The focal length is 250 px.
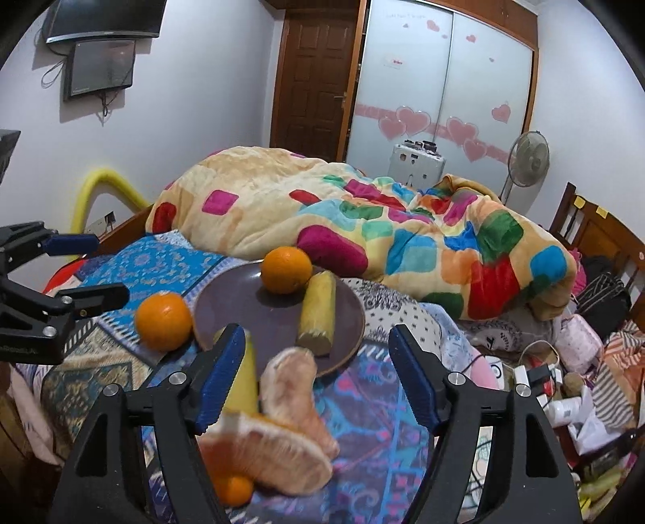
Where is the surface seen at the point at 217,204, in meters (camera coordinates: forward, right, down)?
(0.607, -0.256, -0.165)

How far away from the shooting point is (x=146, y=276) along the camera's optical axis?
318 millimetres

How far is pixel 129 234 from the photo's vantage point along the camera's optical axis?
0.62 metres

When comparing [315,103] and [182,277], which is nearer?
[182,277]

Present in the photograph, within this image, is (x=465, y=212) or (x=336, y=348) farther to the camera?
(x=465, y=212)

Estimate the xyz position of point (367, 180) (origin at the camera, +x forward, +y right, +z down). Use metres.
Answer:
(1.021, 0.226, -0.378)

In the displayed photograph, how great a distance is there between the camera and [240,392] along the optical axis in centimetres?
16.2

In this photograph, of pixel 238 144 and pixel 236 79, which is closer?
pixel 236 79

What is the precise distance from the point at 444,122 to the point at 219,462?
2.19 metres

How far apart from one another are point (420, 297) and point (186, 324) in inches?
17.61

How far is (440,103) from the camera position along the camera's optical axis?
145.5 centimetres

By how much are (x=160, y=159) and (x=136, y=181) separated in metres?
0.24

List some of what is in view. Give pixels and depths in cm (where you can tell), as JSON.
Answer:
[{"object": "colourful blanket", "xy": [362, 225], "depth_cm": 60.7}, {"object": "small orange fruit", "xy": [233, 489]}, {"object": "dark round plate", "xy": [277, 322], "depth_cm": 28.1}]

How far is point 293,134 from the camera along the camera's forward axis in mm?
2485

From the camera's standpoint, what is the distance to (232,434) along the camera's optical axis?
123 millimetres

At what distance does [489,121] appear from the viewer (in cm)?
137.3

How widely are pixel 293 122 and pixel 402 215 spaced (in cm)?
227.6

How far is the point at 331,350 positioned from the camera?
245 millimetres
